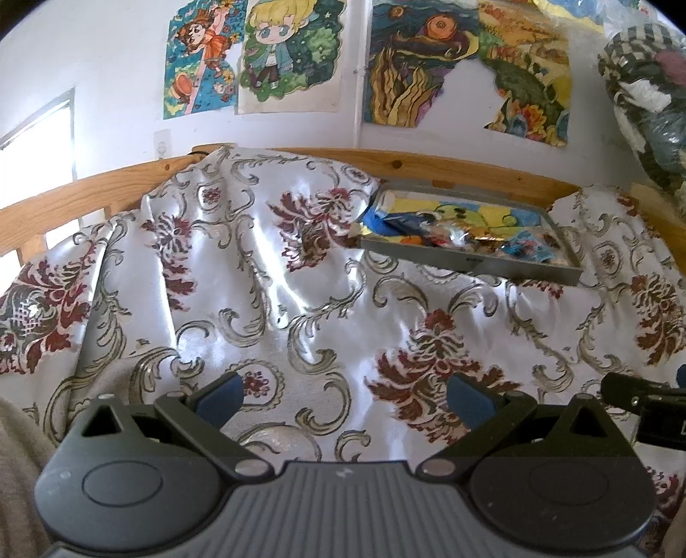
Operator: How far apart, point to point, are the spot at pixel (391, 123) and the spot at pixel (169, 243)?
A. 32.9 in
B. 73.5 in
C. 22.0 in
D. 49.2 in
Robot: C
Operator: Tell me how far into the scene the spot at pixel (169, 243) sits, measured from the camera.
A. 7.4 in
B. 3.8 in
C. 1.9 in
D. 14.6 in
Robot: D
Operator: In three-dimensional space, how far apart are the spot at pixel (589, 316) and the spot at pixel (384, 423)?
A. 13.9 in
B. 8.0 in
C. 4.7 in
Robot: A
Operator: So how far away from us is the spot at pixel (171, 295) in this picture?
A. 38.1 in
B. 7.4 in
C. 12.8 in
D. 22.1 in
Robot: C
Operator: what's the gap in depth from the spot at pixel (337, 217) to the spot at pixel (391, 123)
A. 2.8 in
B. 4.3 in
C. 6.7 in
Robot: C
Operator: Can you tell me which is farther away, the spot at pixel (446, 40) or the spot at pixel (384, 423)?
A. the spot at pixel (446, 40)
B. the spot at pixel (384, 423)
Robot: A
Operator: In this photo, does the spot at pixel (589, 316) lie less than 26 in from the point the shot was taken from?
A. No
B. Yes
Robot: B
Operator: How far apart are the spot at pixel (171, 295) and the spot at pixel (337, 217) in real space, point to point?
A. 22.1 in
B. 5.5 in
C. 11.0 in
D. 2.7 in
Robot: C
